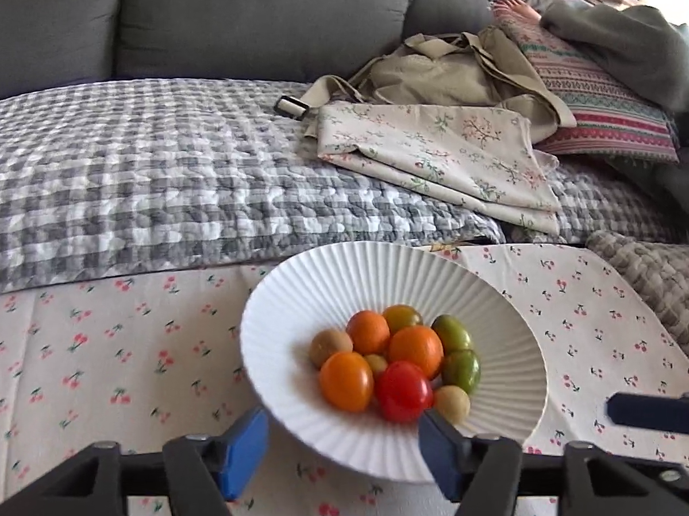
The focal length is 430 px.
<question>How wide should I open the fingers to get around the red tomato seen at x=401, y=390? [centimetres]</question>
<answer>3.3 cm.</answer>
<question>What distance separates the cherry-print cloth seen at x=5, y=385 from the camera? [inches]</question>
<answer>9.4 in.</answer>
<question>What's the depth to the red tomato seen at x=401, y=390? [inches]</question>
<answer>10.0 in.</answer>
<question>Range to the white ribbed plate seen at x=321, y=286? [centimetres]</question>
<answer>32.8 cm.</answer>
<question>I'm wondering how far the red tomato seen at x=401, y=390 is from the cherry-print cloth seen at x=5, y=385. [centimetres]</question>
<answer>28.4 cm.</answer>
